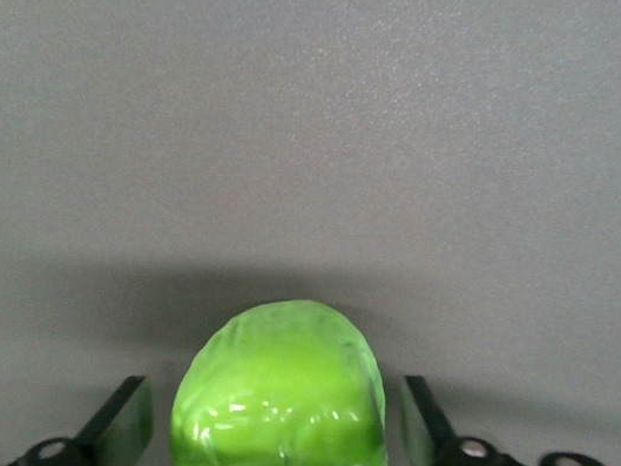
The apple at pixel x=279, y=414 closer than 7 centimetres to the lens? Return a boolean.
False
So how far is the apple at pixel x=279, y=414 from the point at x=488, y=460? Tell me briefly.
Estimated: 4.9 centimetres.
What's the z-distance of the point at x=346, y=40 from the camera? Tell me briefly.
The depth is 16.9 centimetres.
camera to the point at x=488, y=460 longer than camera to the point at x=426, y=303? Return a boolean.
False
